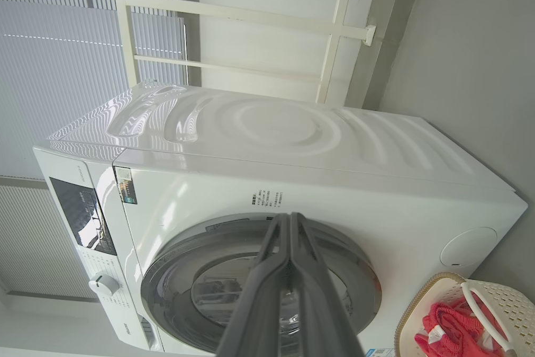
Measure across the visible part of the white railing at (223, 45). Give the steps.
Physical span ~ 83.4 cm
Edge pixels: (123, 45), (337, 45)
Span in the image = 337 - 123 = 214 px
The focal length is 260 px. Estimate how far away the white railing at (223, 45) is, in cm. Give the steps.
Distance = focal length * physical span / span in the image = 260 * 83.4 / 214 = 101.3 cm
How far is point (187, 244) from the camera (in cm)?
41.3
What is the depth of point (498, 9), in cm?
53.0
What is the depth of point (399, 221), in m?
0.434
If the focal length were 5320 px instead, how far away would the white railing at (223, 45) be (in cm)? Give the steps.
Distance = focal length * physical span / span in the image = 5320 * 83.4 / 214 = 2073.3 cm
